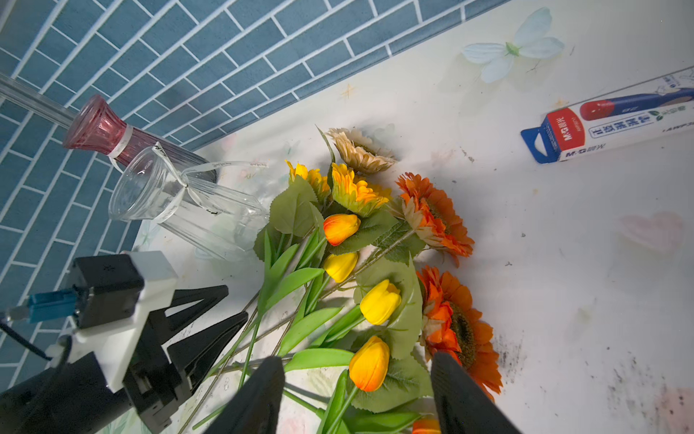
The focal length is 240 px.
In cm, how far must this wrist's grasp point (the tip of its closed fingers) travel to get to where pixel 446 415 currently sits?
3.7

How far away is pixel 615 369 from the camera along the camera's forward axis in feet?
0.612

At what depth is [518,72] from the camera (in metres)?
0.308

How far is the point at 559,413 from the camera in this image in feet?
0.631

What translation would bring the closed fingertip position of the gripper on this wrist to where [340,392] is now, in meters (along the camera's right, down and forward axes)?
(-0.011, 0.112, 0.161)

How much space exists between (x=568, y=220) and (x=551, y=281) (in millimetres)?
58

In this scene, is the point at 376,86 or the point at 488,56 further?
the point at 376,86

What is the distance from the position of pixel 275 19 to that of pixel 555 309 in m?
0.532

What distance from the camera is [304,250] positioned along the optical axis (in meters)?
0.322

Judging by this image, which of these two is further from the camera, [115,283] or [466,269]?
[466,269]

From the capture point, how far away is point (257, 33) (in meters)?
0.426

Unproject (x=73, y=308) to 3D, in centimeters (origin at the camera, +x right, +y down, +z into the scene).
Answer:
(-17.3, 4.8, 15.1)

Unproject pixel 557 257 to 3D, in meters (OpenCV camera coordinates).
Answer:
(0.192, 0.028, 0.227)

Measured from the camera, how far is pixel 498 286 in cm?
24.1

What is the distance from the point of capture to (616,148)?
0.765ft

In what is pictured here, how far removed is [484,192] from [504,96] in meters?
0.128

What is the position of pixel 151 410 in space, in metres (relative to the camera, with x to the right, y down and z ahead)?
(-0.149, 0.129, 0.182)

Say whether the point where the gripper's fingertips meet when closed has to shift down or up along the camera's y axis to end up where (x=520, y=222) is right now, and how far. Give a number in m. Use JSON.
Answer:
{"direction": "up", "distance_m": 0.053}

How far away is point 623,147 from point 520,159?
81 mm

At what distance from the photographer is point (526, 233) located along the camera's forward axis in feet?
0.802

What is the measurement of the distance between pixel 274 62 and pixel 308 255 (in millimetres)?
378

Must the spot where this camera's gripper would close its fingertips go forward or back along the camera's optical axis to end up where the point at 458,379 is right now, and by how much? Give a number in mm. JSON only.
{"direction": "back", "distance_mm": 17}

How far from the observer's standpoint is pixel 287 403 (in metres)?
0.299

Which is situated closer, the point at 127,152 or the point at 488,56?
the point at 488,56

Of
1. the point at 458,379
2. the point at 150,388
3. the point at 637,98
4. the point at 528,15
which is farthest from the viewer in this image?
the point at 528,15

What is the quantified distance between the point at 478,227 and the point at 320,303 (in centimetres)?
21.1

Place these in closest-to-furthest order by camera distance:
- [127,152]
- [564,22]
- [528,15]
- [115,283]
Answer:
[115,283] < [564,22] < [528,15] < [127,152]
